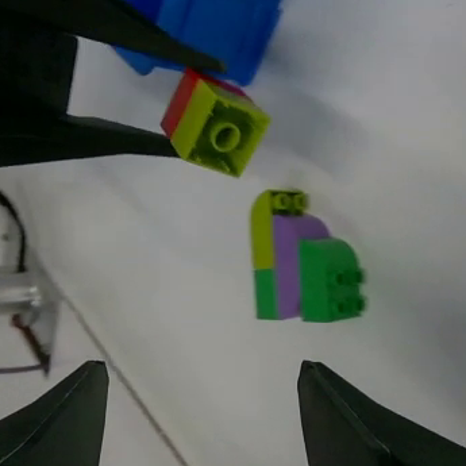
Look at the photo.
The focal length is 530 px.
Counting the green brick at (330, 270) and the yellow-green lego at (222, 127), how many lie further right in the image than the yellow-green lego at (222, 127): none or one?
One
If a person looks straight into the lens, is the green brick at (330, 270) on their right side relative to the yellow-green lego at (222, 127)?
No
